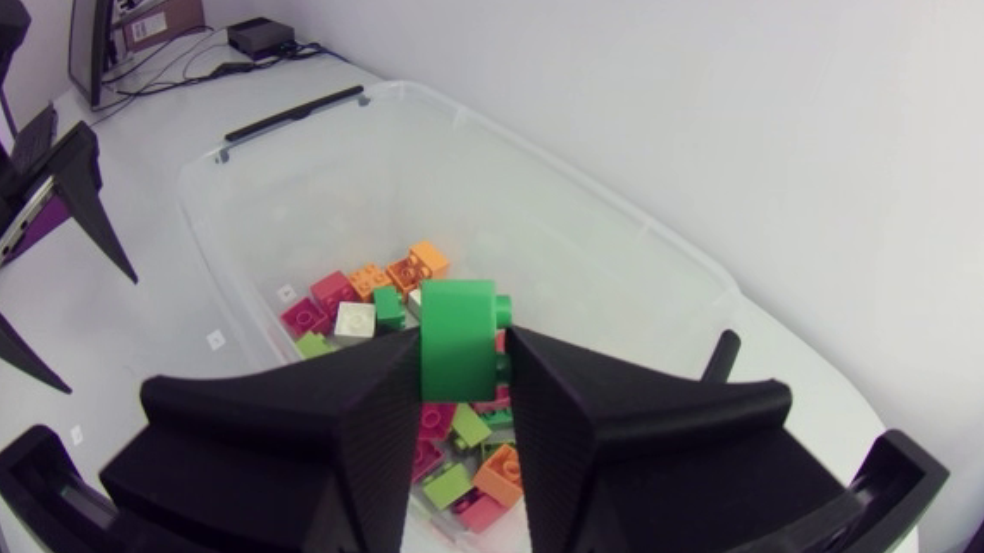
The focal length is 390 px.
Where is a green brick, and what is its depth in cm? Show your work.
Location: (460, 329)
Endpoints: (464, 279), (464, 403)
Span in the image = 403 − 279 = 124 px
True span ≈ 3.3 cm
Distance from the camera = focal length × true span ÷ span in the image = 390 × 3.3 ÷ 124 = 10.4 cm
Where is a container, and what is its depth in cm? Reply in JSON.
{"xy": [452, 131], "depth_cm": 26.6}
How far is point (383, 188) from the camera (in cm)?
32.0
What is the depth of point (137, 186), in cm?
42.0
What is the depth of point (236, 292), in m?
0.136
